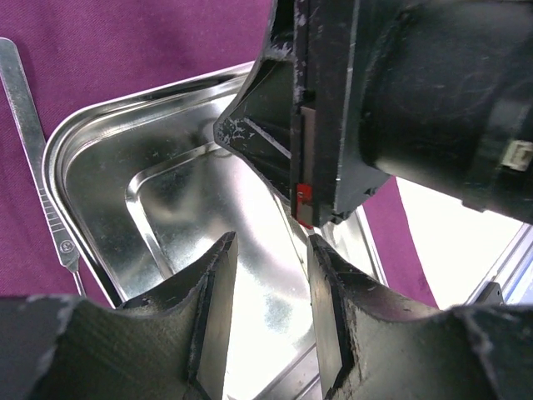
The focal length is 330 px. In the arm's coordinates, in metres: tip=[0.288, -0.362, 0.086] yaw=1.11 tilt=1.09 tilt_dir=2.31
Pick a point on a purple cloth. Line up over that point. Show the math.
Purple cloth: pixel (92, 52)
Going straight down, the gripper lands at: (211, 239)
Error right in the image ~ -0.073 m
Error up in the image ~ 0.099 m
Image right, in the arm's axes = (cos(yaw), sin(yaw)) = (cos(1.11), sin(1.11)) = (0.445, 0.896)
Image up, in the arm's axes = (-sin(yaw), cos(yaw)) = (-0.896, 0.445)
Move = error right * image right + error up * image up = -0.073 * (0.445, 0.896) + 0.099 * (-0.896, 0.445) = (-0.121, -0.021) m
Target = tip + move = (0.288, -0.362) + (-0.121, -0.021) = (0.167, -0.383) m
Distance to move = sqrt((-0.121)**2 + (-0.021)**2) = 0.123 m
Already lined up (within 0.02 m)? 0.123 >= 0.02, so no
